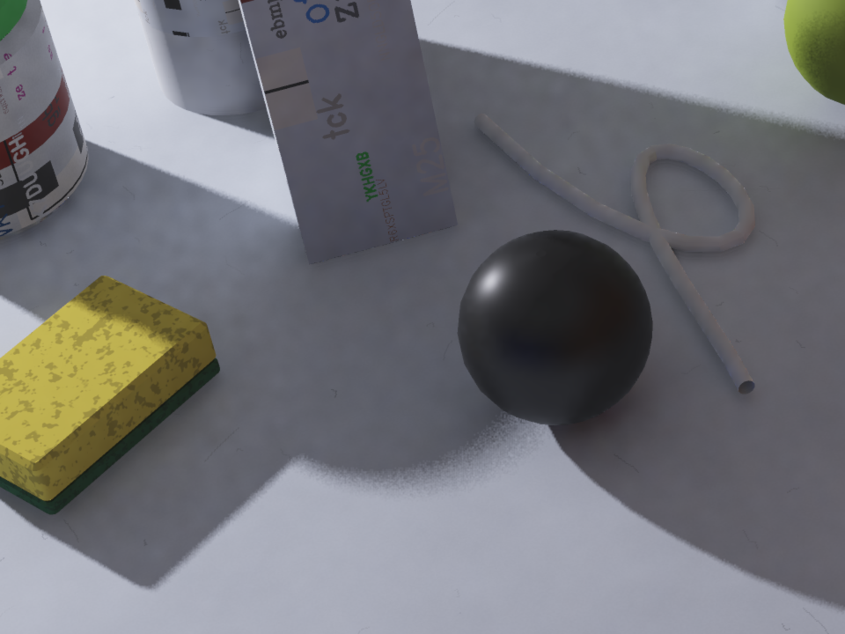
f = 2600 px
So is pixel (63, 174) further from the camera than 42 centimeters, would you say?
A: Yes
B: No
A: Yes
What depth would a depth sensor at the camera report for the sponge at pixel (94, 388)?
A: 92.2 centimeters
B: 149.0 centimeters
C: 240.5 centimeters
A: 92.2 centimeters
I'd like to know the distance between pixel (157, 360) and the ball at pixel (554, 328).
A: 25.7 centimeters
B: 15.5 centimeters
B: 15.5 centimeters
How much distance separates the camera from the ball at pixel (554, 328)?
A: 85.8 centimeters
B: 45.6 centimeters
A: 85.8 centimeters
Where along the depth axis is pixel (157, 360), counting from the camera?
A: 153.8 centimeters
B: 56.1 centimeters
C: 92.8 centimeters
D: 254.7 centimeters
C: 92.8 centimeters
